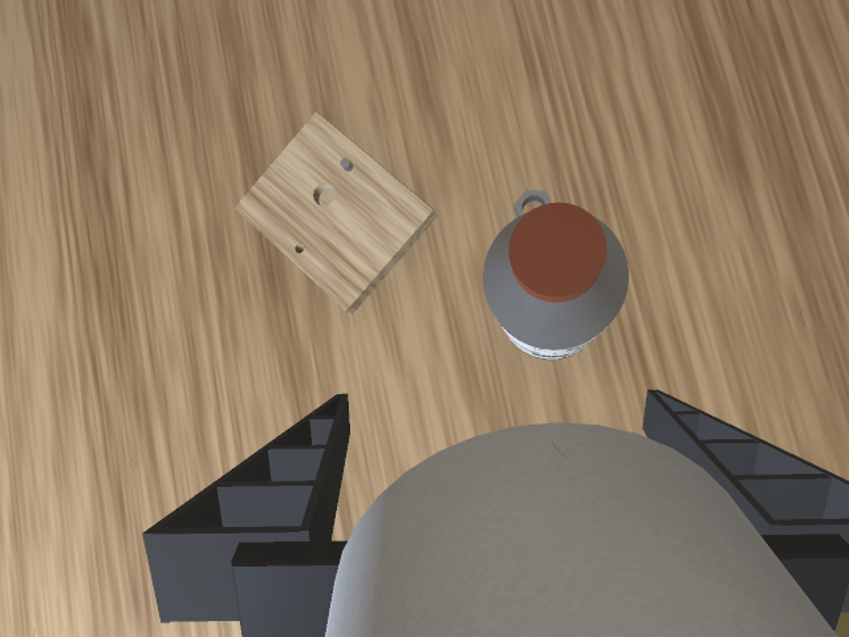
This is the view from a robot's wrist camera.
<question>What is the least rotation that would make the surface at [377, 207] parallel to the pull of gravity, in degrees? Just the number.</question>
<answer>90</answer>
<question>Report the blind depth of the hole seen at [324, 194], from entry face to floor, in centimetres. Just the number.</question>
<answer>0.9</answer>
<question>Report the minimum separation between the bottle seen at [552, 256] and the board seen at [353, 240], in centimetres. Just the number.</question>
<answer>5.8</answer>
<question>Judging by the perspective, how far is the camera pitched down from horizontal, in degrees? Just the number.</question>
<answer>77</answer>
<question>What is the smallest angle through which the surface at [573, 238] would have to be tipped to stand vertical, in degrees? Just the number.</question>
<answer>90</answer>
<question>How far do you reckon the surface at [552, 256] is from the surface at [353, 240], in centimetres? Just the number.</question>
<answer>18.3</answer>
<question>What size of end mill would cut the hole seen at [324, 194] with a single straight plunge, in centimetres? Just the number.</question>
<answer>1.4</answer>
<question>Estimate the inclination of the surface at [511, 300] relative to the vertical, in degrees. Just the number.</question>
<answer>25</answer>
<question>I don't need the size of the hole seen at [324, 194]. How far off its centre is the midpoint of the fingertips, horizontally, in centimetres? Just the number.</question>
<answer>16.3</answer>
